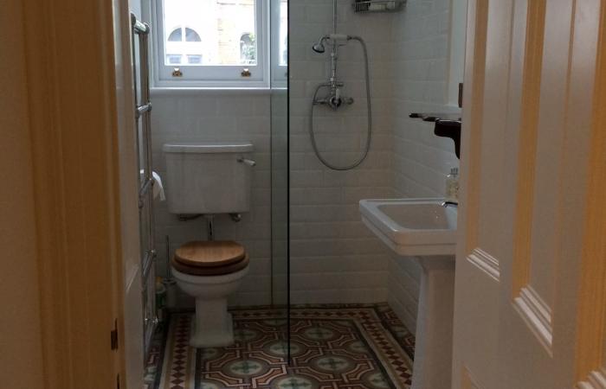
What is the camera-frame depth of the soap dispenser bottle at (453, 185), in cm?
255.9
